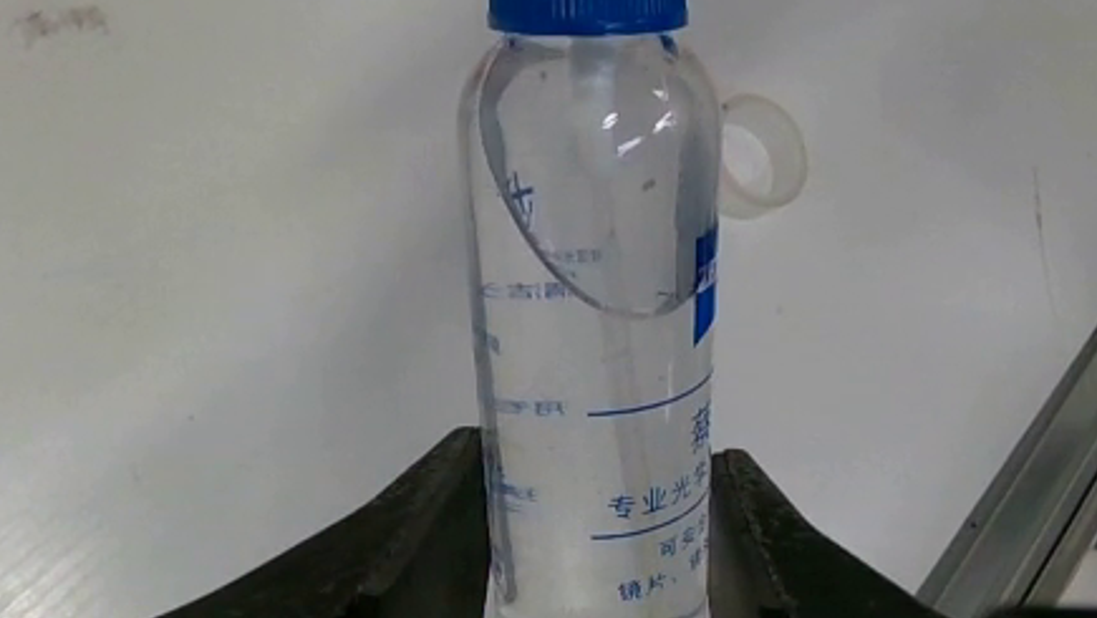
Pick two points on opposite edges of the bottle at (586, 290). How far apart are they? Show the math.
True size ~ 2.9 cm
Edges: (472, 290), (714, 290)
Size in pixels = 714 - 472 = 242 px
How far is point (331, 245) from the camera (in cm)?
35.1
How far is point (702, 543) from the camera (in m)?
0.135
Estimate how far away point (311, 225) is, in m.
0.349
